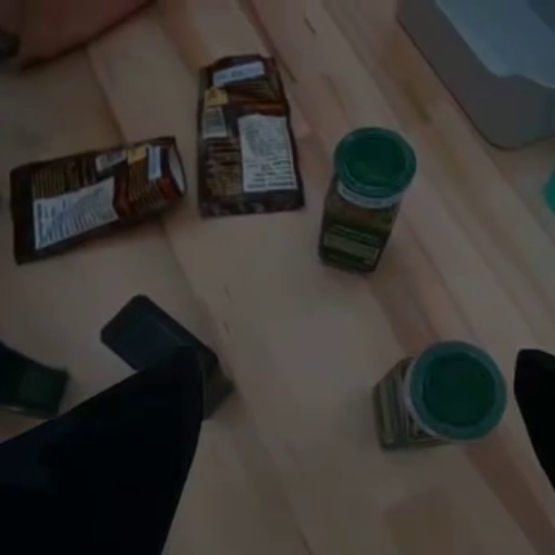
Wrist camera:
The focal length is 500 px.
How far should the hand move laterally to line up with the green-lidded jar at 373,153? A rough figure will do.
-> right: 2 centimeters
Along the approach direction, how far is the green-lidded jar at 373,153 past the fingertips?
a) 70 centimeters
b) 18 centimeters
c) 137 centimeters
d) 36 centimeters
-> b) 18 centimeters
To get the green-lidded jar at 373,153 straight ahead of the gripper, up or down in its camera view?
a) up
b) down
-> a) up
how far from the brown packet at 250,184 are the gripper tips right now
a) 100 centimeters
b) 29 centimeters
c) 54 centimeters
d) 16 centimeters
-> b) 29 centimeters
